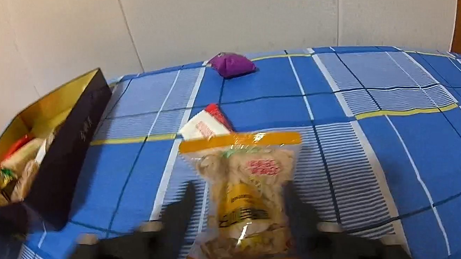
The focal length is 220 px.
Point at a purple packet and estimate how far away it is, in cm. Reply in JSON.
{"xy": [229, 64], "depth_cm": 27.4}
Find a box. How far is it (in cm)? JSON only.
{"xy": [79, 102], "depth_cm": 22.4}
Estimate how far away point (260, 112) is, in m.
0.223
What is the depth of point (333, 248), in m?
0.061
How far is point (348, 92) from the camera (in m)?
0.226
